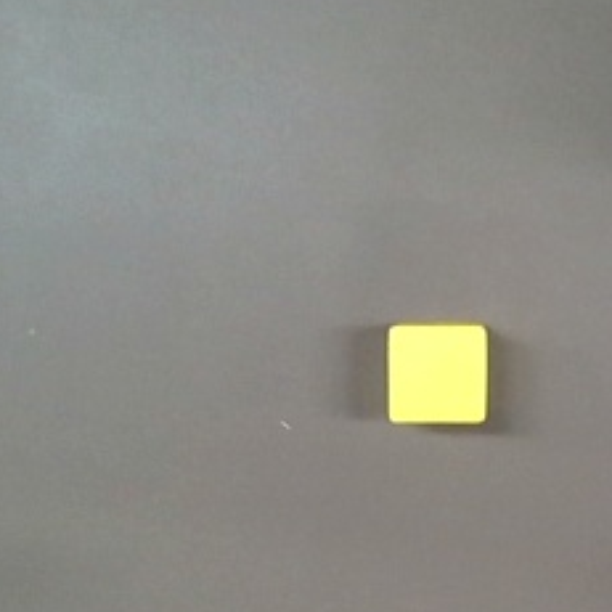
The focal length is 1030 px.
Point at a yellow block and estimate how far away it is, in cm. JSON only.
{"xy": [438, 361], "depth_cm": 51.4}
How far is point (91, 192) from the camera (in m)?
0.558
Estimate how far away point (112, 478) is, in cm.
58.0
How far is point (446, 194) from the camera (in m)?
0.555
